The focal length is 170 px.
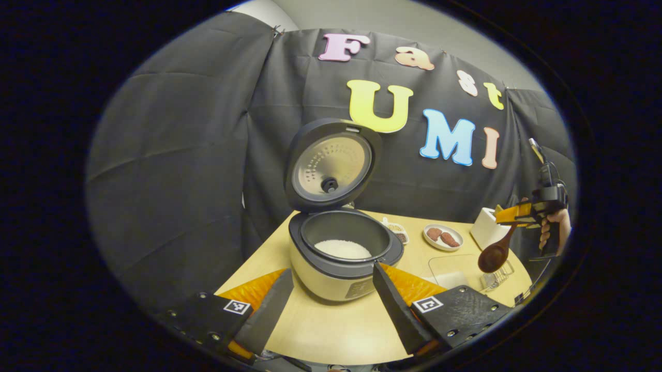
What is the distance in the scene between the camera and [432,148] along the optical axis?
30.71 inches

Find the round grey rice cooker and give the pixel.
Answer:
(344, 258)

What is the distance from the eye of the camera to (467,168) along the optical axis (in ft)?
2.515

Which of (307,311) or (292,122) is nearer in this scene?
(307,311)

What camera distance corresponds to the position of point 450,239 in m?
0.599

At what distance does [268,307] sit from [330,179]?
38.5 centimetres

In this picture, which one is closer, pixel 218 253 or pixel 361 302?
pixel 361 302

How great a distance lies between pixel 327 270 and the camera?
9.98 inches

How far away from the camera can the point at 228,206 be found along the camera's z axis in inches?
31.40

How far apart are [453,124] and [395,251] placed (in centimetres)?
92.1

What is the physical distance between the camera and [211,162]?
2.123 feet

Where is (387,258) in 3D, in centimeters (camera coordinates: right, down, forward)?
(11.2, 15.8, 29.7)

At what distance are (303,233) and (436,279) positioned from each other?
0.474 m

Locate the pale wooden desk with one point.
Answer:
(331, 336)

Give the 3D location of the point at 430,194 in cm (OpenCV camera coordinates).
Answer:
(57.9, 2.8, 85.2)

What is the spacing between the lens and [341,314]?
0.928 ft

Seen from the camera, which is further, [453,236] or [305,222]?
[453,236]

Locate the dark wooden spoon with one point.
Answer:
[493, 256]

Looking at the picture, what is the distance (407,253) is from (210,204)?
935mm

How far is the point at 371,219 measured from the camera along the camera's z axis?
17.94 inches
